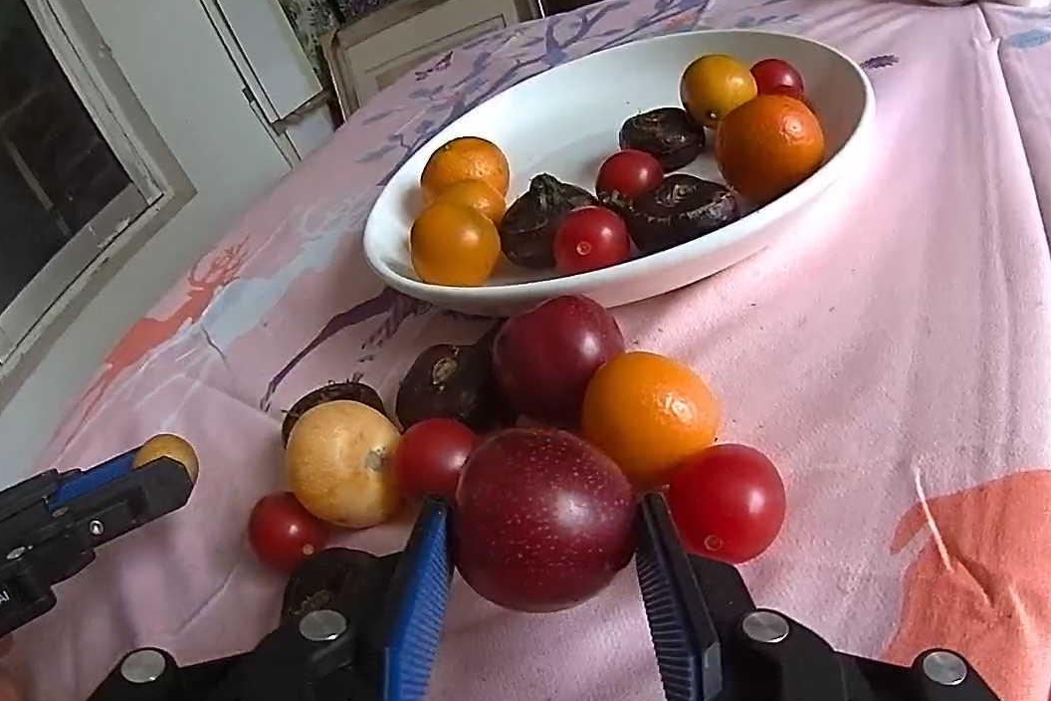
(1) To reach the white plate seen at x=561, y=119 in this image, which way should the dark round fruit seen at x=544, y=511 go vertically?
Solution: up
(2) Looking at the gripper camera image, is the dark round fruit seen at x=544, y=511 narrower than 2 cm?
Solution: no
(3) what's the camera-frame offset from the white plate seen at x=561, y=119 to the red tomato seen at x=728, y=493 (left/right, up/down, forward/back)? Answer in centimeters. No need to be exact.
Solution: right: 3 cm, down: 18 cm, back: 24 cm
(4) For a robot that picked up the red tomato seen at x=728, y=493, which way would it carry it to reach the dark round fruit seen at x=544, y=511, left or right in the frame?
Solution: left
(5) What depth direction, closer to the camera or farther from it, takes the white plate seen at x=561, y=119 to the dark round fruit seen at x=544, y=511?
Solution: closer
